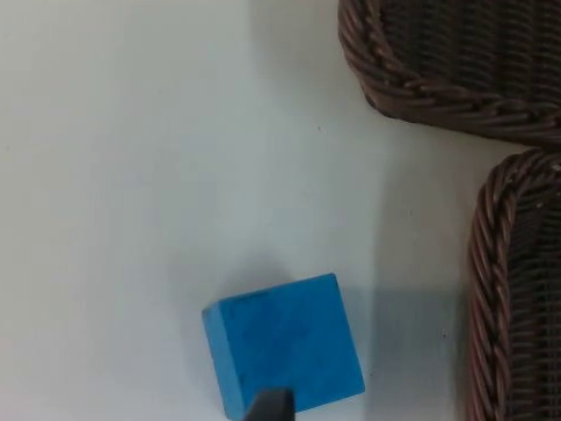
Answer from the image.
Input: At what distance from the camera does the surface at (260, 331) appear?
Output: 27.2 centimetres
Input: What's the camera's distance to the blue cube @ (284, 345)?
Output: 27.3 centimetres
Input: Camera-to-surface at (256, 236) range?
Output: 33.1 centimetres
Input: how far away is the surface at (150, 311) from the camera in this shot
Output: 31.1 centimetres
